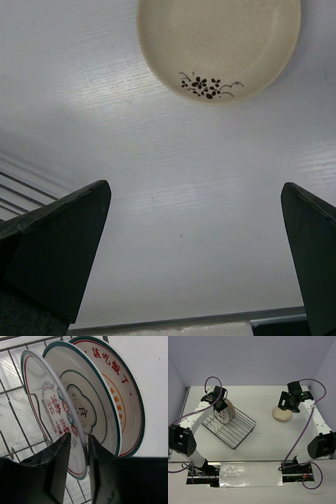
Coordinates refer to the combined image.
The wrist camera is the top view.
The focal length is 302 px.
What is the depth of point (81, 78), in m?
0.335
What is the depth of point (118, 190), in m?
0.375
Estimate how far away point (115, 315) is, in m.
0.452
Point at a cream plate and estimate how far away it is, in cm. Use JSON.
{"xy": [218, 30], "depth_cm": 29.7}
